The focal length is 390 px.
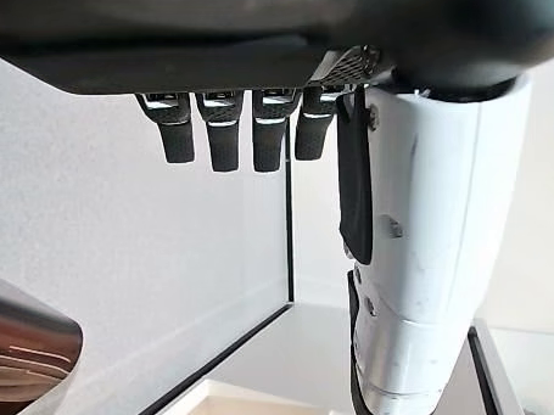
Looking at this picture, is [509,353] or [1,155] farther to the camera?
[509,353]

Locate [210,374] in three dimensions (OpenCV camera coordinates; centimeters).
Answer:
(-15.0, 37.0, 87.3)

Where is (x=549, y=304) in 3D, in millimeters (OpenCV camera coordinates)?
(741, 265, 1143)

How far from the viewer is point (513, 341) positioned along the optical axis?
1.166 meters

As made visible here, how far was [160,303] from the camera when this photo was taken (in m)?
0.817

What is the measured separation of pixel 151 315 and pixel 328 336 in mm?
538

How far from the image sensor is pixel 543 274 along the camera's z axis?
1137mm

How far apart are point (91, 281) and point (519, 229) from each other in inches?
43.17

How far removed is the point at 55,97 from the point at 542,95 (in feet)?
3.824

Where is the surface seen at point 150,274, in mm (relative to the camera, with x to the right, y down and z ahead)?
(-261, 138, 790)

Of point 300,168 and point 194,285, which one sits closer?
point 194,285

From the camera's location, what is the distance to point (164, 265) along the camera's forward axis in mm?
831

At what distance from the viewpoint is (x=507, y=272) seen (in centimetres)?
115.9

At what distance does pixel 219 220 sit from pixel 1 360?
31.44 inches

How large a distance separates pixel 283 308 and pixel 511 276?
2.288 ft

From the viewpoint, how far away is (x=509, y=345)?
116.7 cm

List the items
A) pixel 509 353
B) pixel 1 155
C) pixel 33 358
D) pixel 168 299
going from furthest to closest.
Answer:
pixel 509 353 → pixel 168 299 → pixel 1 155 → pixel 33 358

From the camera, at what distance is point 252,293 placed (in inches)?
47.27

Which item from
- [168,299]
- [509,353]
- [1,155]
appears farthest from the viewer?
[509,353]

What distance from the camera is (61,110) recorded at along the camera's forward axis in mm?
589

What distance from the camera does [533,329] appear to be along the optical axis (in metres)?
1.159

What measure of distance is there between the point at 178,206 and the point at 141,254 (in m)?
0.150

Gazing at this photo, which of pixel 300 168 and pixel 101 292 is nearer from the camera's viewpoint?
pixel 101 292
